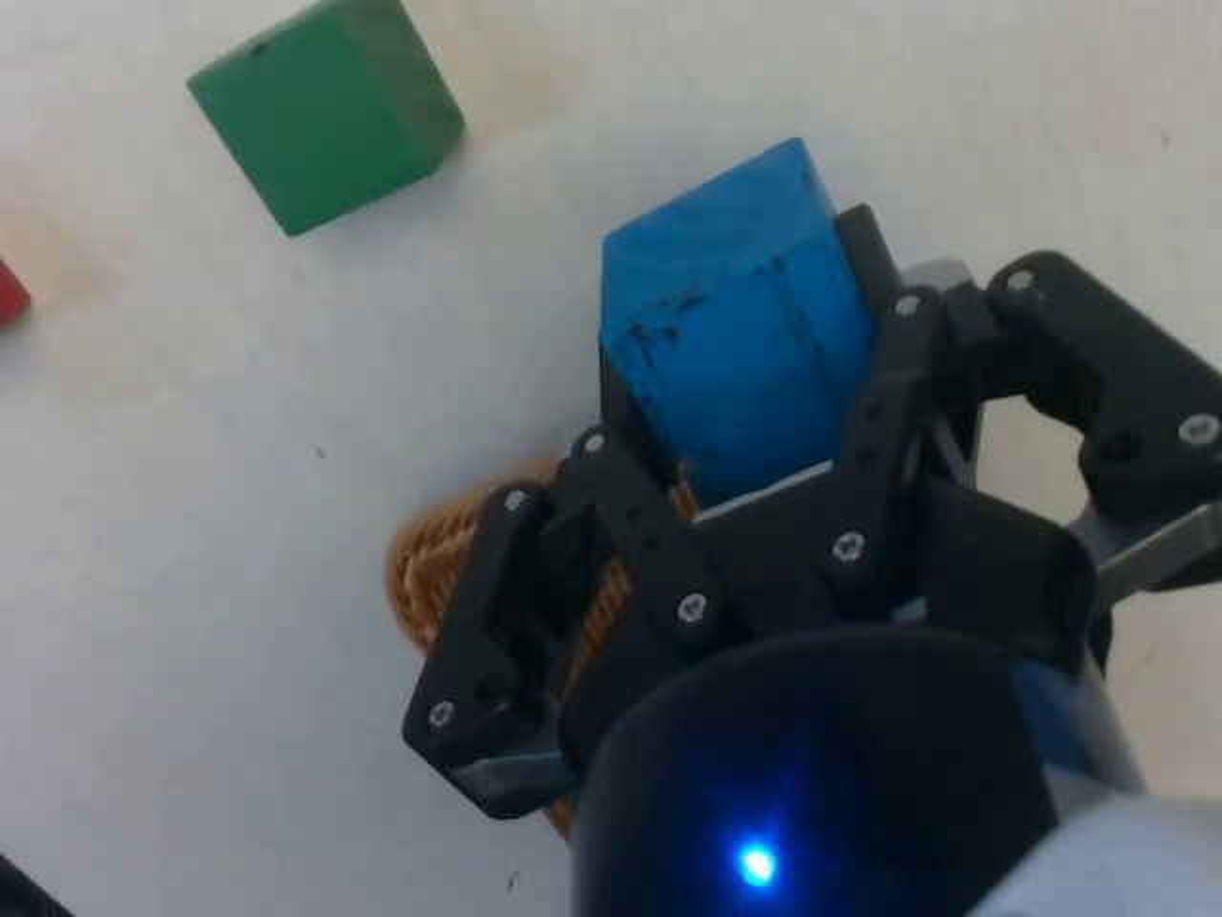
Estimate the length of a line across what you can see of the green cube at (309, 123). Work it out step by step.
True size ≈ 6.6 cm
Opposite edges: (238, 163), (430, 57)
Apparent size = √((430 - 238)² + (163 - 57)²) = 219 px
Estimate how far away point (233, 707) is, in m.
0.51
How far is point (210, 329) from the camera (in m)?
0.41
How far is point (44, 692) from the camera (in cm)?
51.8
